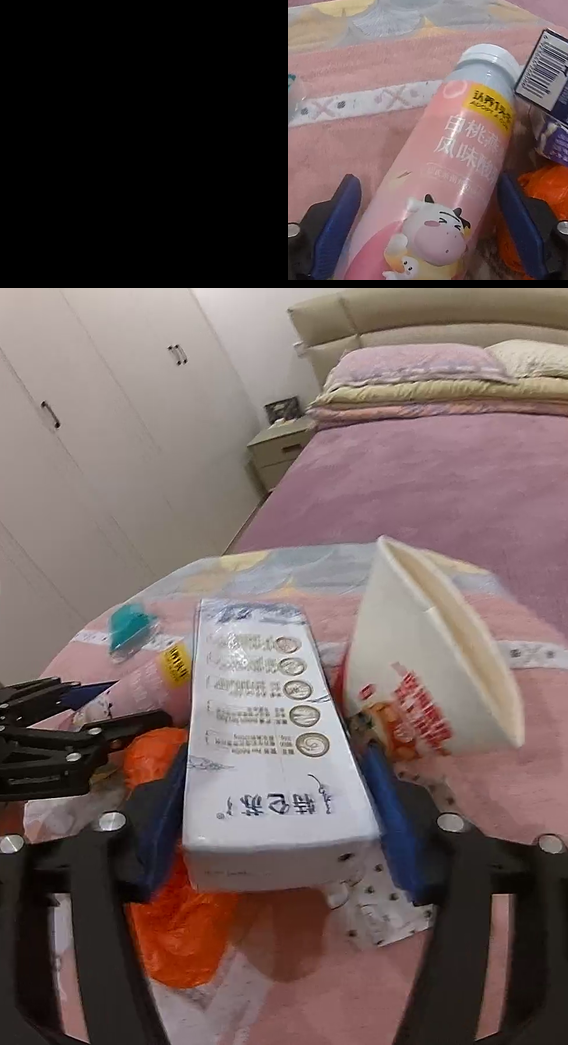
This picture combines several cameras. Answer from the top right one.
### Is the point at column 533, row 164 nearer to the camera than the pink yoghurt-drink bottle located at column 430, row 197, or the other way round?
The pink yoghurt-drink bottle located at column 430, row 197.

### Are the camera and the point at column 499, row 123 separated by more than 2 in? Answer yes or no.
Yes.

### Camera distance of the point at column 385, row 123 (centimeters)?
Approximately 15.1 cm.

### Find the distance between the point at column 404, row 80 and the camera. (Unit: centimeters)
Approximately 16.5 cm.

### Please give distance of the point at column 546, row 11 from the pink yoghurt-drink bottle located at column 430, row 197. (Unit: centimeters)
Approximately 72.1 cm.

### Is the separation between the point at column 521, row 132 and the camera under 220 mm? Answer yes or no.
Yes.

